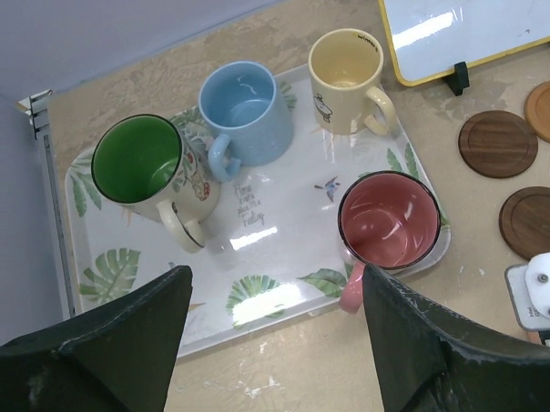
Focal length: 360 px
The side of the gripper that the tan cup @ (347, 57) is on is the right.
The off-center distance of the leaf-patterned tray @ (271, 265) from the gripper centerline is 2.0 centimetres left.
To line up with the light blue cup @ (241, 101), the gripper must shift left.
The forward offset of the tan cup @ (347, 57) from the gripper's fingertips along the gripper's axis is 33.5 centimetres.
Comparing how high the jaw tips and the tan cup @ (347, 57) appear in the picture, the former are lower.
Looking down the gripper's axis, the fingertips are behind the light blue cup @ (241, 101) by 34.1 centimetres.
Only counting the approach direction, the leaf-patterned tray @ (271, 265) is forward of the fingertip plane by 15.8 centimetres.
